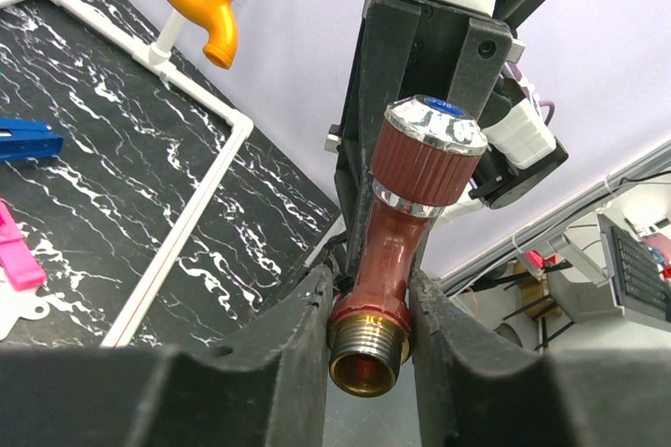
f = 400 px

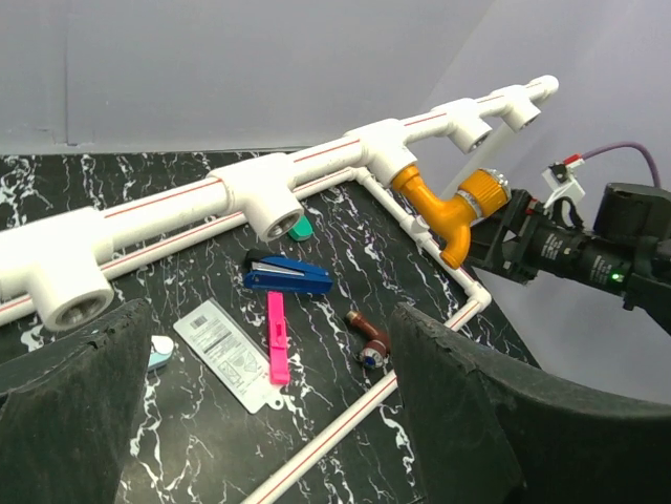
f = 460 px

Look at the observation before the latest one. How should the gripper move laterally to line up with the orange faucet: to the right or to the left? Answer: Left.
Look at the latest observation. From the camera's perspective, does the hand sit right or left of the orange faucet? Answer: Left.
